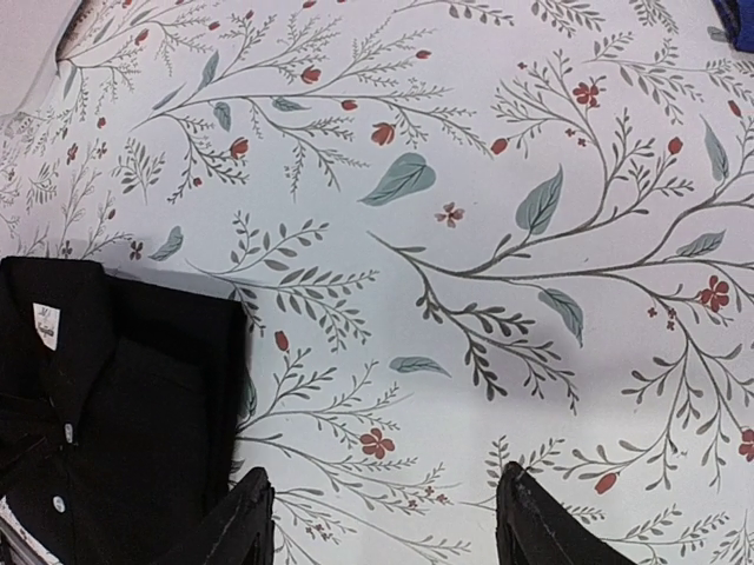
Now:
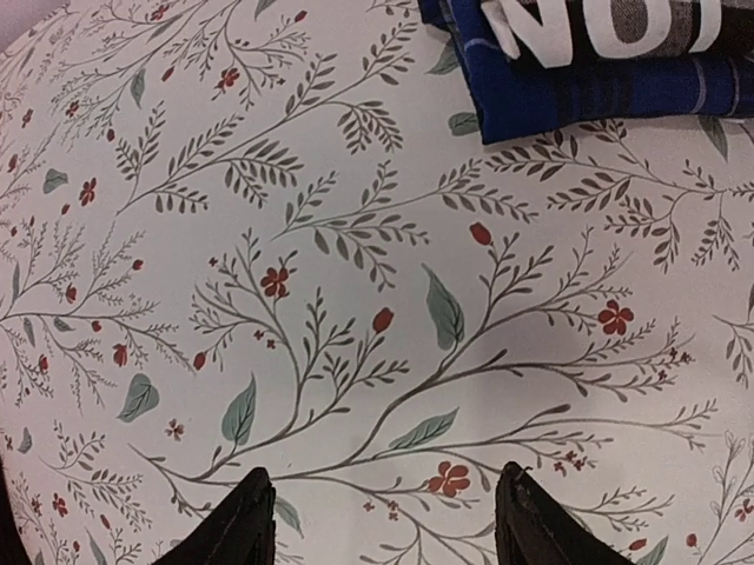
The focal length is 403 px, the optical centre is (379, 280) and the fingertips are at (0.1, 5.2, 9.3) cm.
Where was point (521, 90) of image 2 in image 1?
out of view
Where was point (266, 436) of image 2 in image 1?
[567, 227]
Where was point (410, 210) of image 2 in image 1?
[689, 76]
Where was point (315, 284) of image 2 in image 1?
[622, 104]
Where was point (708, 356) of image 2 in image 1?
out of view
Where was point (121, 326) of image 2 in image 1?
[392, 106]
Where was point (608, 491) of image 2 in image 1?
out of view
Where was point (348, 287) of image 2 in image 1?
[649, 114]
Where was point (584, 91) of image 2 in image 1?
out of view
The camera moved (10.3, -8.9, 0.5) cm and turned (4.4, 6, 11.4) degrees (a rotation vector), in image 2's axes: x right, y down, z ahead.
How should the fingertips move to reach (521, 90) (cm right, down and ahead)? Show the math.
Match in image 1: out of view, so can't triangulate
Depth by eye ~ 12.8 cm
Right of the camera ~ 5.1 cm
Down from the camera ~ -6.8 cm
Offset = (right, down, depth) - fingertips = (5.1, -6.8, 12.8) - (0.1, 5.2, 9.3) = (5.0, -12.0, 3.5) cm
If I closed now, would that point be between the fingertips? no
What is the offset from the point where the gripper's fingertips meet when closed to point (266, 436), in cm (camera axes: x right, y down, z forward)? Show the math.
Match in image 1: (567, 227)
Lens distortion: too large to triangulate
Depth by eye ~ 15.6 cm
Right of the camera ~ -4.7 cm
Down from the camera ~ 6.5 cm
Offset = (right, down, depth) - fingertips = (-4.7, 6.5, 15.6) - (0.1, 5.2, 9.3) = (-4.8, 1.3, 6.3) cm
If I closed now, would that point be between the fingertips? no
